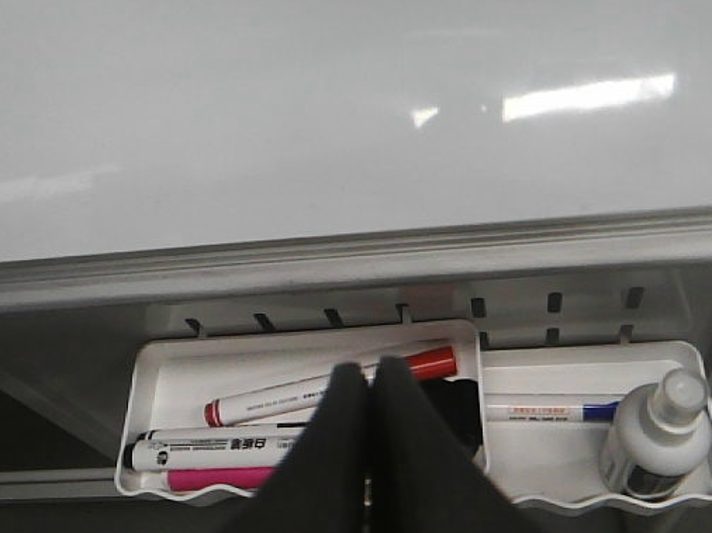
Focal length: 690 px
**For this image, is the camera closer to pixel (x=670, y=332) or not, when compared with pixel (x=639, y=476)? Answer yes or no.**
no

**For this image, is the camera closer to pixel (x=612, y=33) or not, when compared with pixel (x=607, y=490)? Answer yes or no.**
yes

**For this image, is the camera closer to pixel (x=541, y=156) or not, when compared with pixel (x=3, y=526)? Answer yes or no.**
yes

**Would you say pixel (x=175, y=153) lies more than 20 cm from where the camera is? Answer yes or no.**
yes

